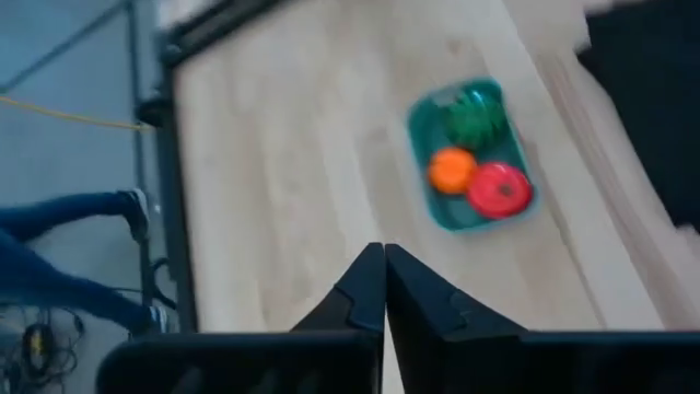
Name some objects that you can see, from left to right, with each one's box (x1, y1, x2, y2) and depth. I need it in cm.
black cable bundle: [0, 305, 85, 394]; 172.2 cm
green plastic tray: [408, 79, 539, 233]; 39.2 cm
orange round toy: [428, 147, 477, 194]; 37.1 cm
green toy vegetable: [444, 91, 506, 150]; 35.3 cm
red round toy: [467, 162, 533, 219]; 33.1 cm
black cloth: [578, 0, 700, 230]; 33.2 cm

